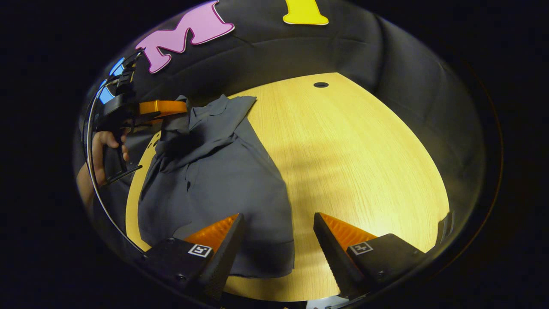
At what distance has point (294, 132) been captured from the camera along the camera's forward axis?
302 millimetres

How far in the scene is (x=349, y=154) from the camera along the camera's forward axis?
229 mm

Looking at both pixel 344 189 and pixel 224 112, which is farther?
pixel 224 112

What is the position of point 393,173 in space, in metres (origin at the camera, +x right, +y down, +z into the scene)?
(0.210, 0.031, 0.179)

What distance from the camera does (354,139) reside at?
245 mm

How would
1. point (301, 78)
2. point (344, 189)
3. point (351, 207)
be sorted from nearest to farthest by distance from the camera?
point (351, 207) < point (344, 189) < point (301, 78)

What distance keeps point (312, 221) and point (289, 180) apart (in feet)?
0.296

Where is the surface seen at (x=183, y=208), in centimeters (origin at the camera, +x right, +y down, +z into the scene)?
(-20.6, 12.9, 24.0)

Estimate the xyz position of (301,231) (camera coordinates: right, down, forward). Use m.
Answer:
(0.038, 0.123, 0.175)

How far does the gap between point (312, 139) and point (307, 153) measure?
0.040m

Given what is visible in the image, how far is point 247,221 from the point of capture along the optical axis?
20.0cm

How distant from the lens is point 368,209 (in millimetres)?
162

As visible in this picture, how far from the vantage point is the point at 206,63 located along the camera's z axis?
0.336m

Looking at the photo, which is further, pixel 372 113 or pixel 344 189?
pixel 372 113

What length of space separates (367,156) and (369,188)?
70mm

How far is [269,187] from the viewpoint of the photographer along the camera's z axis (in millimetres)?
230

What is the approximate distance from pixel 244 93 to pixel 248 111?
0.598 feet

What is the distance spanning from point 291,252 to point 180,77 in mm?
675

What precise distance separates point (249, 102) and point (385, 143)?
40.8 cm

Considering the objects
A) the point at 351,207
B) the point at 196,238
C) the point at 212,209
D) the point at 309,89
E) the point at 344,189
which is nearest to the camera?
the point at 196,238

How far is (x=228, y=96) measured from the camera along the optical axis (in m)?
0.546

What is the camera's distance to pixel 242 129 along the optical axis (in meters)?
0.331

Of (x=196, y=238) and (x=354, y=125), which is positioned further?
(x=354, y=125)
